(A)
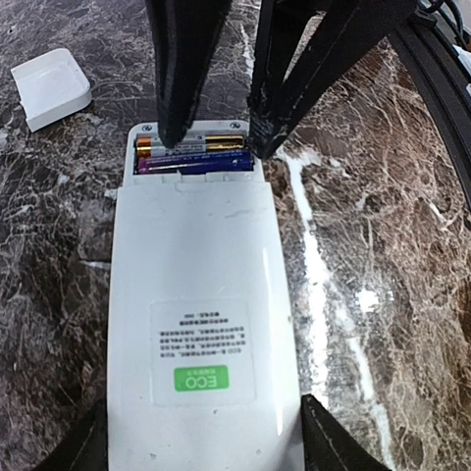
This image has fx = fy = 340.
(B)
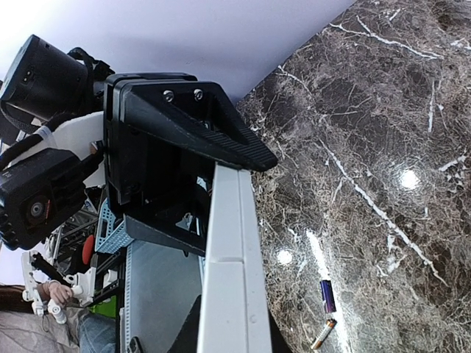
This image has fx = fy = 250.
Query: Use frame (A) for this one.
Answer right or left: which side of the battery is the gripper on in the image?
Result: Right
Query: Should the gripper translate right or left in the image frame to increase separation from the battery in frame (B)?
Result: Left
